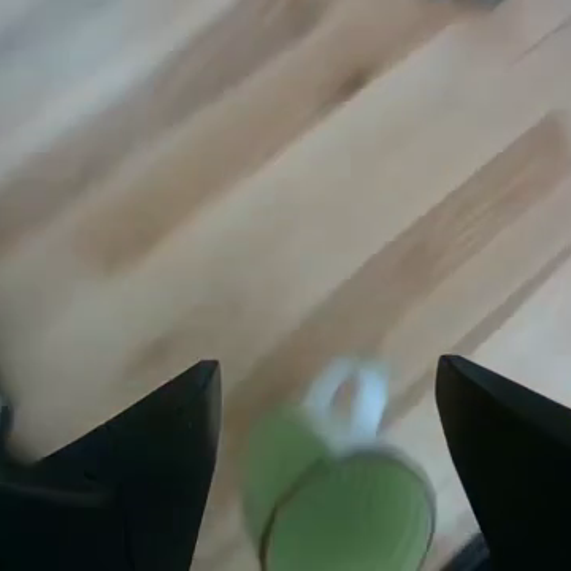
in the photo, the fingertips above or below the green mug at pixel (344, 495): Above.
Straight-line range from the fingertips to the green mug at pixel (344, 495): 15.5 cm.
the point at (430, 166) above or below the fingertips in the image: Above.
